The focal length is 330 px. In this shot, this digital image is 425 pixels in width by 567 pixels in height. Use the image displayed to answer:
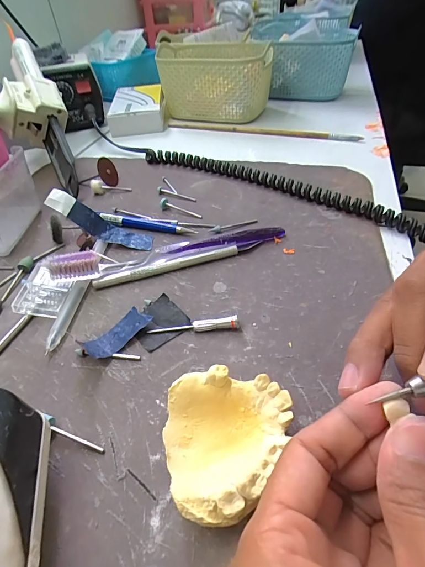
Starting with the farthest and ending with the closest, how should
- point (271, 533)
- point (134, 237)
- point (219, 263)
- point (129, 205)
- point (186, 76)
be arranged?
1. point (186, 76)
2. point (129, 205)
3. point (134, 237)
4. point (219, 263)
5. point (271, 533)

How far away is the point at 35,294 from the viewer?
0.23 m

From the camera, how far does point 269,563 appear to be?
0.294ft

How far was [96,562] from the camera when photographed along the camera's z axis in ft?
0.44

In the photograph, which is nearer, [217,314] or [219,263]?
[217,314]

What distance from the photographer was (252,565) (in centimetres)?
9.1

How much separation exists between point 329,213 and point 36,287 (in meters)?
0.26

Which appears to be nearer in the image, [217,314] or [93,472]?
[93,472]

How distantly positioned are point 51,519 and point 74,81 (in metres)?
0.52

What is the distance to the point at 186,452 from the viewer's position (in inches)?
6.03

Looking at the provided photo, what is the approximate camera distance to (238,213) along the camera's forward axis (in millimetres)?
312

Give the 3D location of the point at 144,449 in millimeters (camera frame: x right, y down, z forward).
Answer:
(-34, 83, 164)

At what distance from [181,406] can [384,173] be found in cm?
38.6

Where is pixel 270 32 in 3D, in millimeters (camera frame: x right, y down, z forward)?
(102, -442, 578)

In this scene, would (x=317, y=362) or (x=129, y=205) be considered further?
(x=129, y=205)

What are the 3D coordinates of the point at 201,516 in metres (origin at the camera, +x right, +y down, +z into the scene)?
(-0.004, 0.093, 0.131)

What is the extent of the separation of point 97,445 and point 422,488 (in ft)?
0.46

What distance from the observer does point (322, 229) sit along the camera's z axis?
11.40 inches

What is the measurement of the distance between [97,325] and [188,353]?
69 mm

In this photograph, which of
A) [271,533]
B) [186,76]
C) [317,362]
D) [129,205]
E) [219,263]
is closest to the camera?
[271,533]

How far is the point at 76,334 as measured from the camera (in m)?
0.22

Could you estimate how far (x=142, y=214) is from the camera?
1.054 ft

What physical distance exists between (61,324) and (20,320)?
3.5 cm
